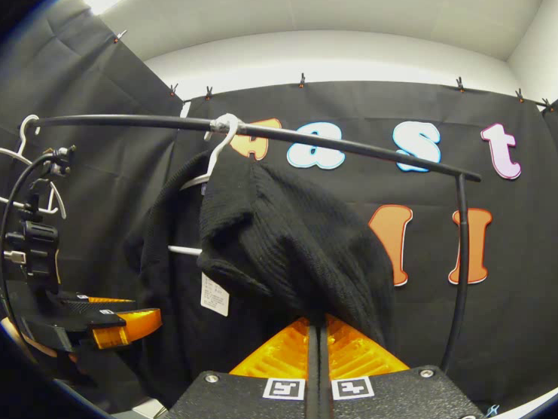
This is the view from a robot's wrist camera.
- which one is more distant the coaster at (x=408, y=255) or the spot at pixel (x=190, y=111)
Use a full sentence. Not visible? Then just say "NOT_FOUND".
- NOT_FOUND
- Where in the image do you see the black rail, and how far from the camera (in inches)? Not visible? Then just say "NOT_FOUND".
- (x=348, y=145), 13.2 inches
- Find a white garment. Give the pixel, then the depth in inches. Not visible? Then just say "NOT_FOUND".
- NOT_FOUND
